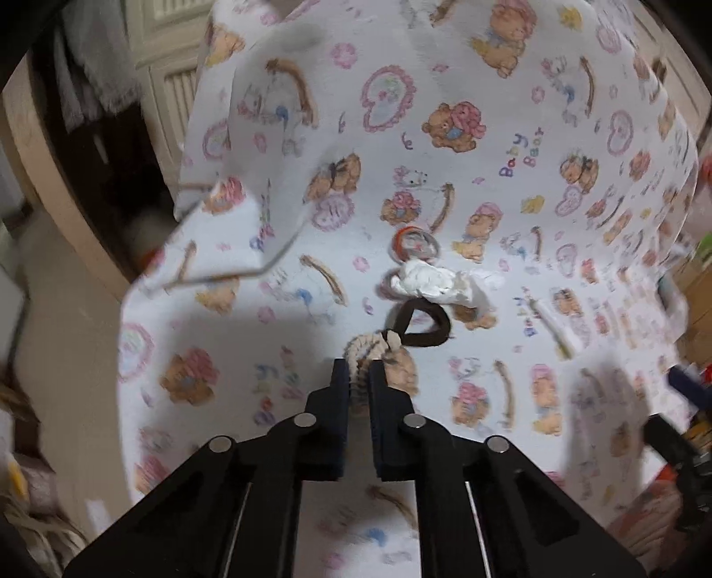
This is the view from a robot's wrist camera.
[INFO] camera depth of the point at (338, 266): 0.161 meters
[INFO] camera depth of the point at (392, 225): 0.163 meters
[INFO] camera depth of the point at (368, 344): 0.135 meters
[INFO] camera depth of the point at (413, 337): 0.140 meters
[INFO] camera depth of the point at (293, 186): 0.107 meters
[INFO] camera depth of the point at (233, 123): 0.106 meters
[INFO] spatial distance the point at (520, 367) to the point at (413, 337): 0.074 meters
